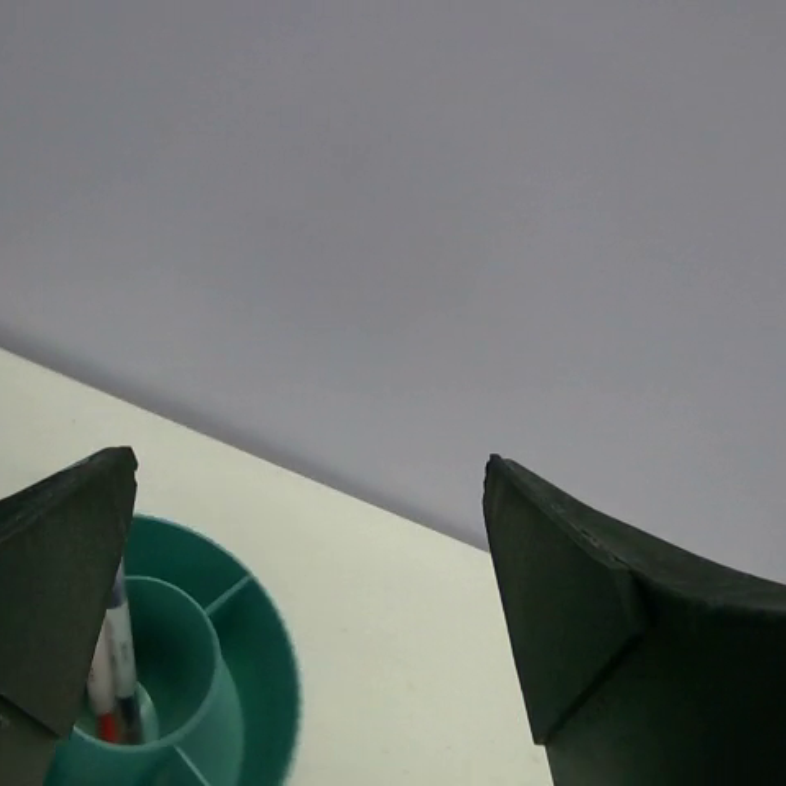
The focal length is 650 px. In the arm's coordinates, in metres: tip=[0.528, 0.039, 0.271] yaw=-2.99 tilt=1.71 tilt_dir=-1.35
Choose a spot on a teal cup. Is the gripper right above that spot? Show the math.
Teal cup: at (275, 695)
Going straight down, the gripper lands at: (142, 711)
Error right in the picture ≈ 0.056 m
Error up in the picture ≈ 0.022 m
Picture right, in the arm's axes = (cos(yaw), sin(yaw)) = (cos(-2.99), sin(-2.99)) = (-0.989, -0.151)
Picture up, in the arm's axes = (-sin(yaw), cos(yaw)) = (0.151, -0.989)
Move = error right · picture right + error up · picture up = 0.056 · (-0.989, -0.151) + 0.022 · (0.151, -0.989) = (-0.052, -0.030) m
New position = tip + move = (0.528, 0.039) + (-0.052, -0.030) = (0.476, 0.009) m
Distance to move = √((-0.052)² + (-0.030)²) = 0.060 m
Lined up (within 0.02 m)? 0.060 ≥ 0.02, so no
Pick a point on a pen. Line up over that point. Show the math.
Pen: at (120, 655)
Going straight down, the gripper lands at: (142, 711)
Error right in the picture ≈ -0.015 m
Error up in the picture ≈ 0.011 m
Picture right, in the arm's axes = (cos(yaw), sin(yaw)) = (cos(-2.99), sin(-2.99)) = (-0.989, -0.151)
Picture up, in the arm's axes = (-sin(yaw), cos(yaw)) = (0.151, -0.989)
Move = error right · picture right + error up · picture up = -0.015 · (-0.989, -0.151) + 0.011 · (0.151, -0.989) = (0.016, -0.009) m
New position = tip + move = (0.528, 0.039) + (0.016, -0.009) = (0.544, 0.030) m
Distance to move = √(0.016² + (-0.009)²) = 0.018 m
Already lined up (within 0.02 m)? 0.018 < 0.02, so yes
